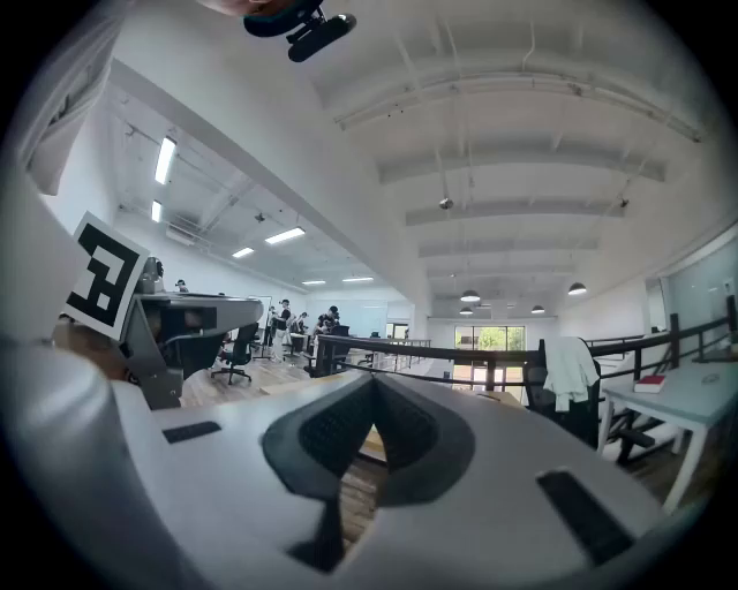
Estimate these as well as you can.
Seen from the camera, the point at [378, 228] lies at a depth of 2.749 metres.
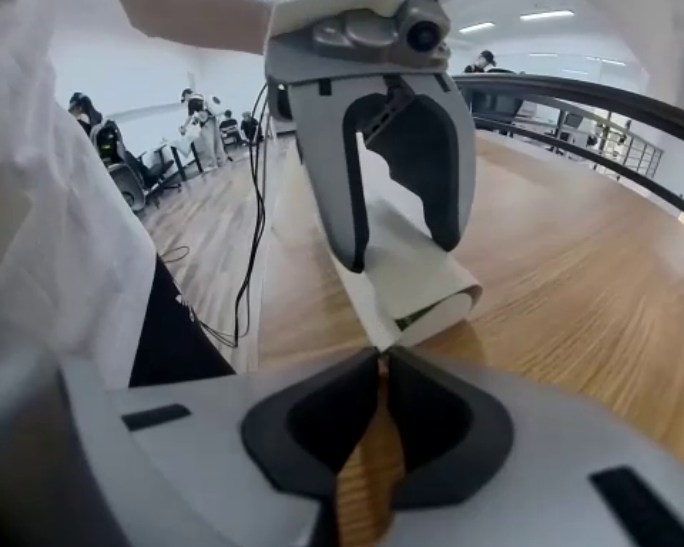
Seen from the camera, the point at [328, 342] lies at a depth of 0.130 metres.
